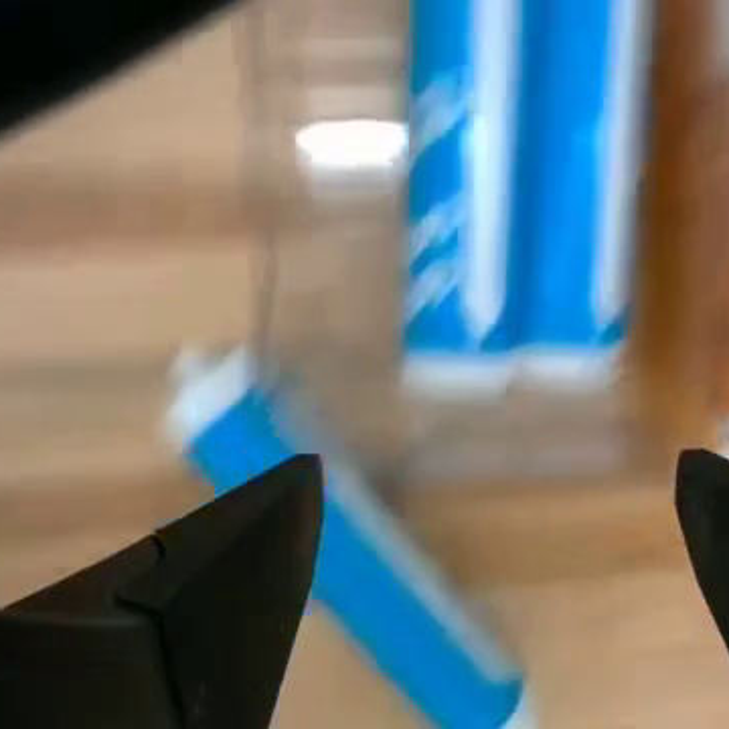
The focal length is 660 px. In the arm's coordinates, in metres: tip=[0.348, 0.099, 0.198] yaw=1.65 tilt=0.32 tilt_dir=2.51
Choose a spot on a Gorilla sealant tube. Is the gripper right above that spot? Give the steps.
Gorilla sealant tube: at (241, 432)
Going straight down, the gripper lands at: (378, 364)
Offset right in the image ≈ -0.061 m
Offset up in the image ≈ -0.023 m
Image right, in the arm's axes = (cos(yaw), sin(yaw)) = (cos(1.65), sin(1.65)) = (-0.079, 0.997)
Image up, in the arm's axes = (-sin(yaw), cos(yaw)) = (-0.997, -0.079)
Move = offset right · image right + offset up · image up = -0.061 · (-0.079, 0.997) + (-0.023) · (-0.997, -0.079) = (0.028, -0.059) m
New position = tip + move = (0.348, 0.099) + (0.028, -0.059) = (0.376, 0.040) m
Length of the move = √(0.028² + (-0.059)²) = 0.065 m
Lined up (within 0.02 m)? 0.065 ≥ 0.02, so no
